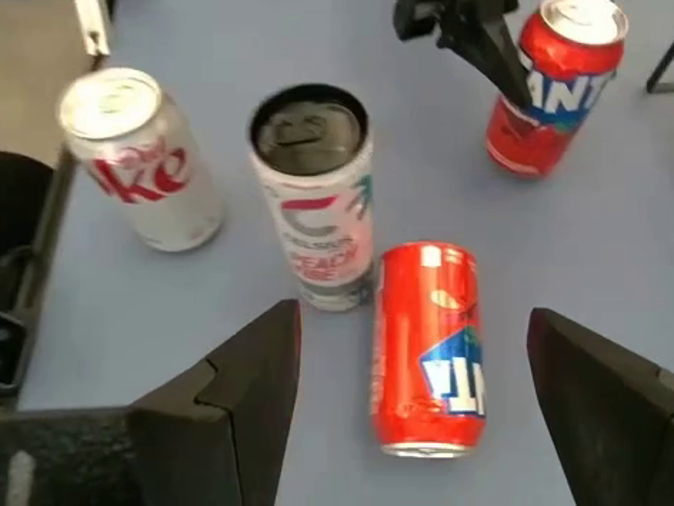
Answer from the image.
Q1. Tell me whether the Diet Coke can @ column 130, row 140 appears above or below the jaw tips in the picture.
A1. Above.

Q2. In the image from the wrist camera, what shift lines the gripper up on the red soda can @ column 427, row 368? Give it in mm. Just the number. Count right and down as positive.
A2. 15, 88

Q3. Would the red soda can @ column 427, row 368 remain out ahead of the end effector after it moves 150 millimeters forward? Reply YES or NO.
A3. NO.

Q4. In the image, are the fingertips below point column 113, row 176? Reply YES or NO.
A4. YES.

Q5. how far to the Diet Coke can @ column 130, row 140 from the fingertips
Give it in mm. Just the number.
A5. 220

